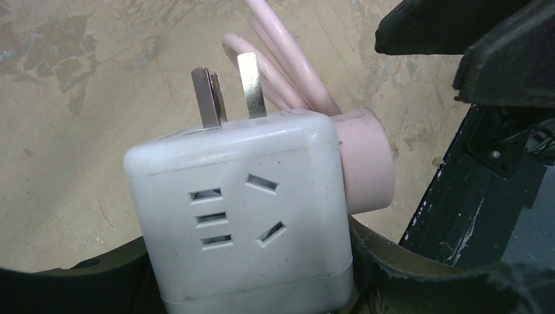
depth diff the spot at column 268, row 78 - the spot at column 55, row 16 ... -19 cm
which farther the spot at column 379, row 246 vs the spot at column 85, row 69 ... The spot at column 85, row 69
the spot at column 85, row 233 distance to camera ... 27 cm
